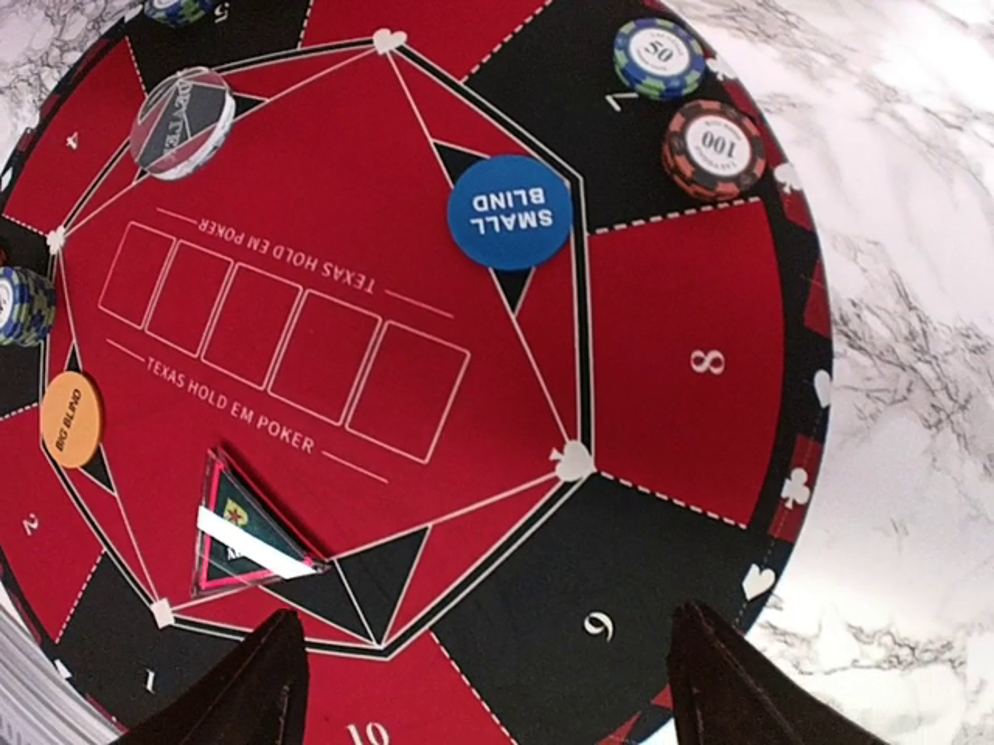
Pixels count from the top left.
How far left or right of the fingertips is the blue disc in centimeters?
Right: 0.9 cm.
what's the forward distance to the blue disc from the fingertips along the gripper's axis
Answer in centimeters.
14.8 cm.
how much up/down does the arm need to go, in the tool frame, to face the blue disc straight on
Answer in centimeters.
Up: 5.7 cm.
